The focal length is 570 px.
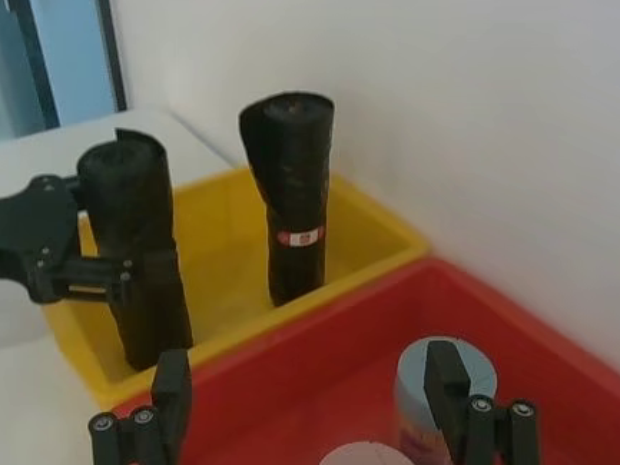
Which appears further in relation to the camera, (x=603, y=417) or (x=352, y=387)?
(x=352, y=387)

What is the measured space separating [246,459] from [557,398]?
18.2 cm

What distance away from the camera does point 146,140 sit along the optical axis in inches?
12.35

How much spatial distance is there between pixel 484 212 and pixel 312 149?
11.6 centimetres

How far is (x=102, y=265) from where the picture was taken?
29.2cm

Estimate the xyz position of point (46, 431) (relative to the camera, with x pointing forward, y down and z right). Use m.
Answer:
(0.346, 0.126, -0.167)

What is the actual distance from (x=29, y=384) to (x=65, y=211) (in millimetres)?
149

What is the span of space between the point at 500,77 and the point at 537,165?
0.052m

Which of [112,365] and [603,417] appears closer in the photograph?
[603,417]

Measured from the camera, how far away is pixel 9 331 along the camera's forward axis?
1.359 feet

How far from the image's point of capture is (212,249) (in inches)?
19.22

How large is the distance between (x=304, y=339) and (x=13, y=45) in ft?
5.317

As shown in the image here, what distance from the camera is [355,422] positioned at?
356 mm

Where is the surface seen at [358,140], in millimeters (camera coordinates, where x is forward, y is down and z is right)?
(434, -70, 37)

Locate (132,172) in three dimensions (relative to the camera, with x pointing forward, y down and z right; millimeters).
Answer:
(289, -31, -92)

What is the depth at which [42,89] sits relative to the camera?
1.675 metres

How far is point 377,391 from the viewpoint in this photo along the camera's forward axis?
375 mm

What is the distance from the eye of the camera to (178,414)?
0.149 metres

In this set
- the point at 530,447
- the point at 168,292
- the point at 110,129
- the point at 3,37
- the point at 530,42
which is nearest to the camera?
the point at 530,447

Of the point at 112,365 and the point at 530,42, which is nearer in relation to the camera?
the point at 530,42

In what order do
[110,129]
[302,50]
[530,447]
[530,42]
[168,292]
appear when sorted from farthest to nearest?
[110,129] > [302,50] > [168,292] > [530,42] > [530,447]

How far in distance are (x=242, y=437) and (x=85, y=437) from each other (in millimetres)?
99

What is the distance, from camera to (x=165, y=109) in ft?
2.402
